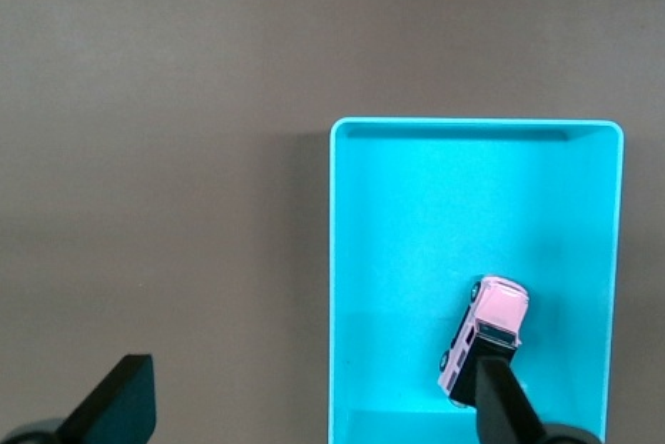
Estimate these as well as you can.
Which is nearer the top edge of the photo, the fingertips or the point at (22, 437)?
the fingertips
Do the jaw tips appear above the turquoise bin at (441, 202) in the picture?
no
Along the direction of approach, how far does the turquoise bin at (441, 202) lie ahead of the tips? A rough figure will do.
roughly 16 inches
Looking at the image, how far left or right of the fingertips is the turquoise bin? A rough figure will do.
right 4 inches
